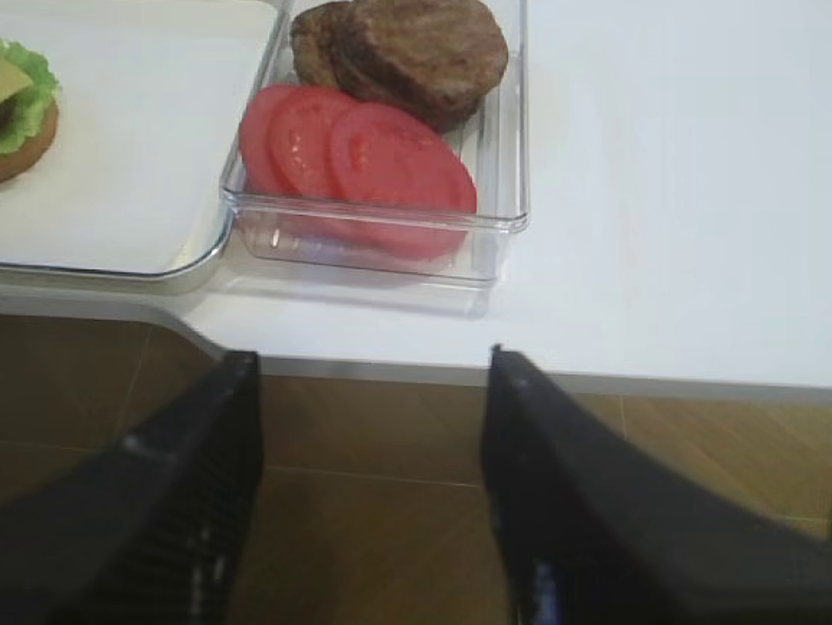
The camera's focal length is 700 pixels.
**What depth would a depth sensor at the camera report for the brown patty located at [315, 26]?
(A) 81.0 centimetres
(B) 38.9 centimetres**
(B) 38.9 centimetres

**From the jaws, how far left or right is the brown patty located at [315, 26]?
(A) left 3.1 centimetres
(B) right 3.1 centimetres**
(A) left 3.1 centimetres

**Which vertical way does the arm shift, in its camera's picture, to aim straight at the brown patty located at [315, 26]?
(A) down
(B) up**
(B) up

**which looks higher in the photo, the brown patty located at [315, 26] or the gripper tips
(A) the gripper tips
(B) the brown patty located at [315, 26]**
(B) the brown patty located at [315, 26]

